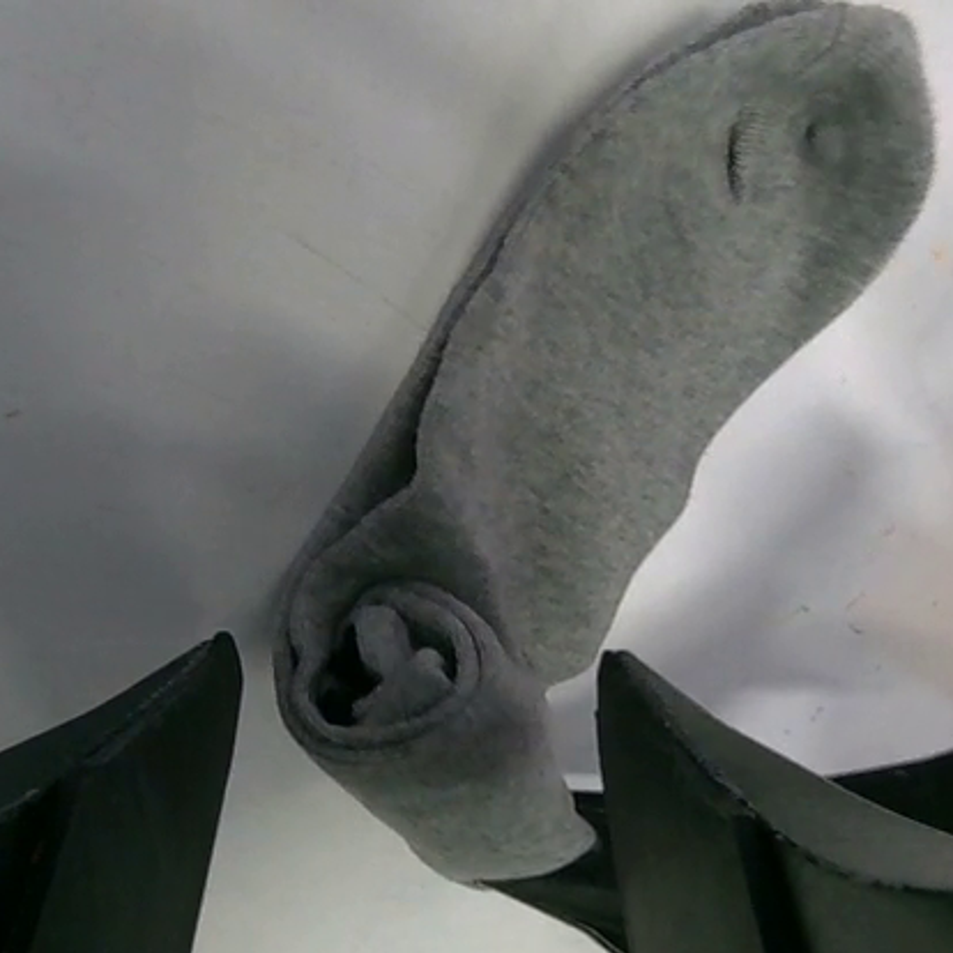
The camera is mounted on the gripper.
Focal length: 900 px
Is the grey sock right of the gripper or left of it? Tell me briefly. My answer: right.
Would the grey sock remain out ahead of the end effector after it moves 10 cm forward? Nope
